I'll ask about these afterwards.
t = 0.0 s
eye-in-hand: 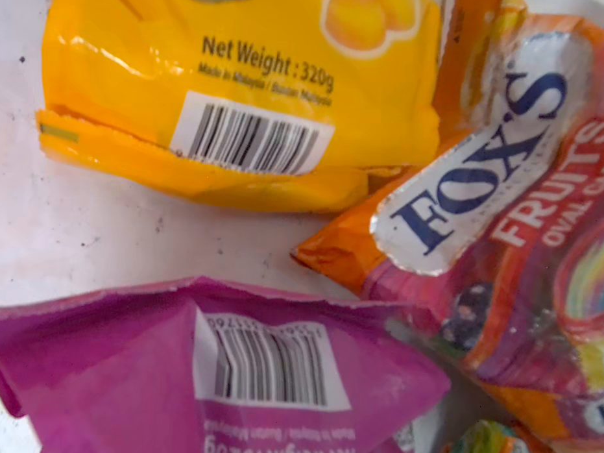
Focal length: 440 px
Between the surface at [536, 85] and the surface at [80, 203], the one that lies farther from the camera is the surface at [536, 85].
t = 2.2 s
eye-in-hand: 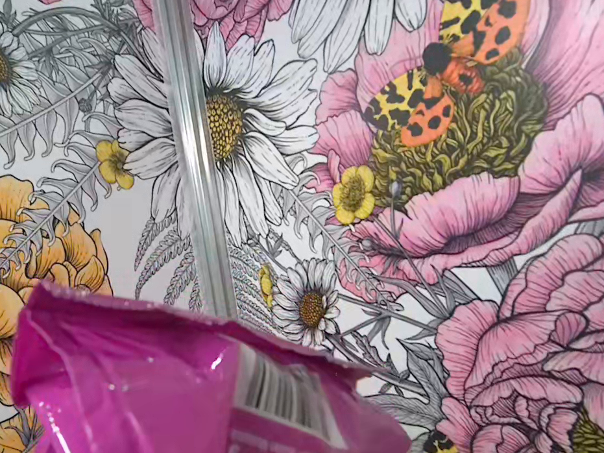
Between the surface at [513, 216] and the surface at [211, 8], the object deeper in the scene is the surface at [211, 8].
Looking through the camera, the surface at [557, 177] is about 43.9 cm away.
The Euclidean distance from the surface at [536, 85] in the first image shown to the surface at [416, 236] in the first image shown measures 6.2 cm.
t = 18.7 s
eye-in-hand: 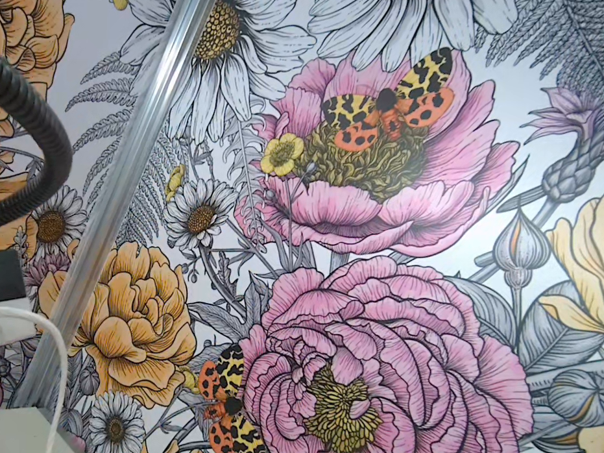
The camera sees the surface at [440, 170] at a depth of 59.8 cm.
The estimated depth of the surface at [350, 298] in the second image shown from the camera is 57.1 cm.
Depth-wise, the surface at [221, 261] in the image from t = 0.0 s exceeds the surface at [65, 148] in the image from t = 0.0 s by 4.9 cm.
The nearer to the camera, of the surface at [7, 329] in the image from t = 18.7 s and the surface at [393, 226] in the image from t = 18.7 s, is the surface at [7, 329] in the image from t = 18.7 s.
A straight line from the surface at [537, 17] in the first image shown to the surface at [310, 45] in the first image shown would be 9.5 cm long.
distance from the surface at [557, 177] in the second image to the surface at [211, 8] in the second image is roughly 48.9 cm
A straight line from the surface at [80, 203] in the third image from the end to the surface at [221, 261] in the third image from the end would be 6.1 cm long.
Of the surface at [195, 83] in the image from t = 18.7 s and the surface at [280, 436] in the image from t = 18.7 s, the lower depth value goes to the surface at [280, 436] in the image from t = 18.7 s.
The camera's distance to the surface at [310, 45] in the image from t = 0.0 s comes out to 13.8 cm.
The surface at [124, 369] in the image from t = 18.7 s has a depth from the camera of 66.9 cm.
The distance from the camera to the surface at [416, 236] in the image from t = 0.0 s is 18.0 cm.
